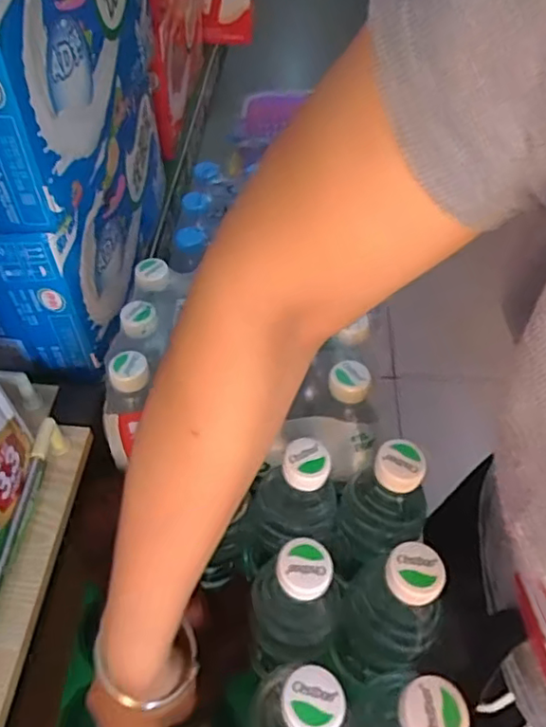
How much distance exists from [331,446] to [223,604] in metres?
0.15

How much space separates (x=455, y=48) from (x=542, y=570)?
17.4 cm

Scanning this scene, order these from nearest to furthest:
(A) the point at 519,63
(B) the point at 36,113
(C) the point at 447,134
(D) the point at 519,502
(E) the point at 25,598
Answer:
(A) the point at 519,63 → (C) the point at 447,134 → (D) the point at 519,502 → (B) the point at 36,113 → (E) the point at 25,598

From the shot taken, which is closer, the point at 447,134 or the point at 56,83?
the point at 447,134

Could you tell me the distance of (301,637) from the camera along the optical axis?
17.59 inches

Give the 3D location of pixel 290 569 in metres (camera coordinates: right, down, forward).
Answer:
(0.008, 0.120, 0.365)

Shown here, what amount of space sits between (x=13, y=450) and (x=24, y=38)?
28.8cm

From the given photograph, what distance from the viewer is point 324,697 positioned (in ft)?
1.07

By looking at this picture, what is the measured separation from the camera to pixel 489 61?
16.3 centimetres

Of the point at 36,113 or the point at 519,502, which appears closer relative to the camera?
the point at 519,502

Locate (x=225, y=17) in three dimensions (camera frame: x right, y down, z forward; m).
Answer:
(-0.095, -0.684, 1.087)

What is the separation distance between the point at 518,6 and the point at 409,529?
384 millimetres

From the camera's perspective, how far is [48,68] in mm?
392

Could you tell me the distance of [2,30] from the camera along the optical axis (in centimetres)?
32.4

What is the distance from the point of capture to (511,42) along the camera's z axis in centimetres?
15.8

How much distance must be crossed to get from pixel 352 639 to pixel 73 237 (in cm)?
37.2

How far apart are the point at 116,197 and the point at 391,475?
0.37m

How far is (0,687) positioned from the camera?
401mm

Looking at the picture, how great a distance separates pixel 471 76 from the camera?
16.8cm

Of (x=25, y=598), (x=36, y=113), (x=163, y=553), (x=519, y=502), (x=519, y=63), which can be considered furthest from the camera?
(x=25, y=598)

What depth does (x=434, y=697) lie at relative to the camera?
1.087 ft

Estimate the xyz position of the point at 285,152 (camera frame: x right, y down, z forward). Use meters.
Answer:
(0.005, -0.094, 0.251)
